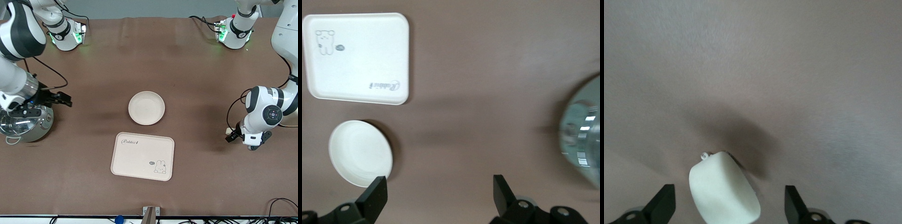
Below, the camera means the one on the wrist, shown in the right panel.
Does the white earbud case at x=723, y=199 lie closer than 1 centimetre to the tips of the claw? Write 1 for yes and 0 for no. 0
